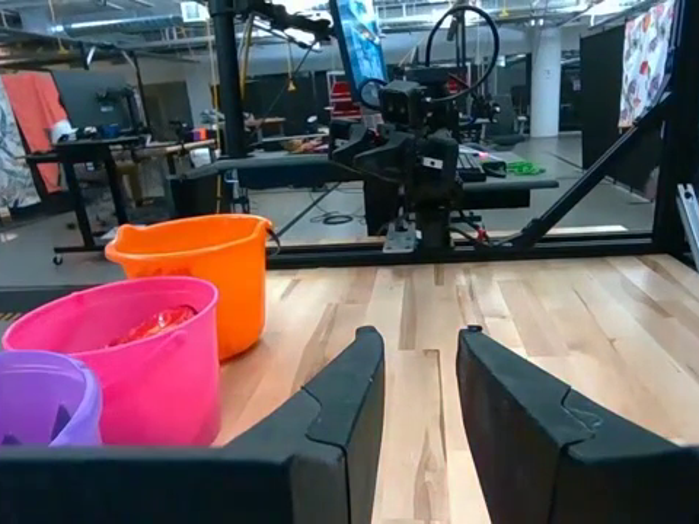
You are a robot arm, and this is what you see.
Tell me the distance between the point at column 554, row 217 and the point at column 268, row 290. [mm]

449

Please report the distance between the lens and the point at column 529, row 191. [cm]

104.0

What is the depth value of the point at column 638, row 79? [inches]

171.6

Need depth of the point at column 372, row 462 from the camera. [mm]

84

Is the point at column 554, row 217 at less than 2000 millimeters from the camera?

Yes

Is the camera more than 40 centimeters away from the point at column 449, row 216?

Yes

